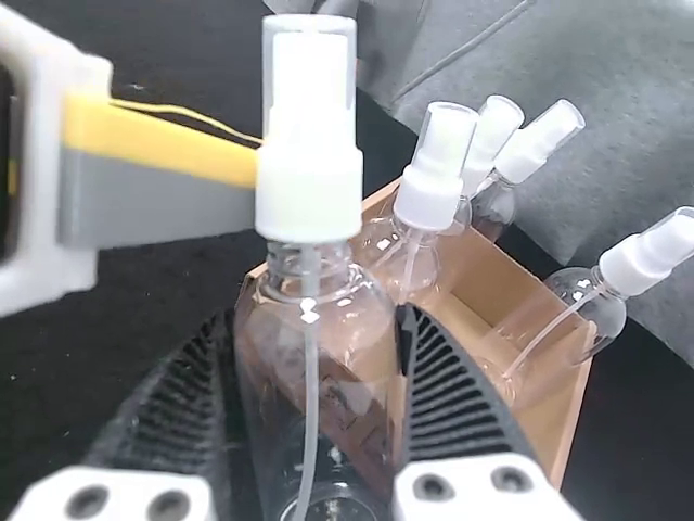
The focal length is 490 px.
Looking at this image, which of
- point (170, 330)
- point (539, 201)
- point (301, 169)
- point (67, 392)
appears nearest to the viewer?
point (301, 169)

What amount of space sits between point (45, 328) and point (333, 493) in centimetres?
16.4

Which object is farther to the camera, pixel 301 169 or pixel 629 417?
pixel 629 417

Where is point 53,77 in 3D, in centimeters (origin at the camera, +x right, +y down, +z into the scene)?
(-4.2, -2.6, 7.2)

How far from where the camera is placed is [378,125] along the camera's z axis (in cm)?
46.7

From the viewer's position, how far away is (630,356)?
15.04 inches

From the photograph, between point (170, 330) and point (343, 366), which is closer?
point (343, 366)

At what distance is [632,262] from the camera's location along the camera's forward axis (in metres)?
0.21

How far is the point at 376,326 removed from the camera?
116 millimetres

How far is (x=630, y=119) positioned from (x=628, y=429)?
0.677 feet

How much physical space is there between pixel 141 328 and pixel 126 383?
0.03 m

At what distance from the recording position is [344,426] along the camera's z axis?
0.12m

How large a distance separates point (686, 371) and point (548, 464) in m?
0.26

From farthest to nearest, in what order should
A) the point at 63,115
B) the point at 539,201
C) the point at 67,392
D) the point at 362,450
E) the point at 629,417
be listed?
the point at 539,201 > the point at 629,417 > the point at 67,392 > the point at 362,450 > the point at 63,115

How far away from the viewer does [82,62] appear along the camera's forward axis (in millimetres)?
75

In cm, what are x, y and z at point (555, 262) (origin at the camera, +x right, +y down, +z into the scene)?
(18.6, 0.6, 42.8)

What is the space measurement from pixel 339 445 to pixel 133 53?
0.38 meters

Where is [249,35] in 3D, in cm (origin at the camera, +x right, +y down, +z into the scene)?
(-9.0, -21.7, 49.0)

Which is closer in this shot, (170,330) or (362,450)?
(362,450)

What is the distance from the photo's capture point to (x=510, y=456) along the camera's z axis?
0.08 meters

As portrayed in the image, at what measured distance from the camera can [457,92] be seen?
1.380ft

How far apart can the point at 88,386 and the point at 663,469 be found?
0.34 metres

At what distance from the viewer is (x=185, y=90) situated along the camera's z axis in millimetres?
382
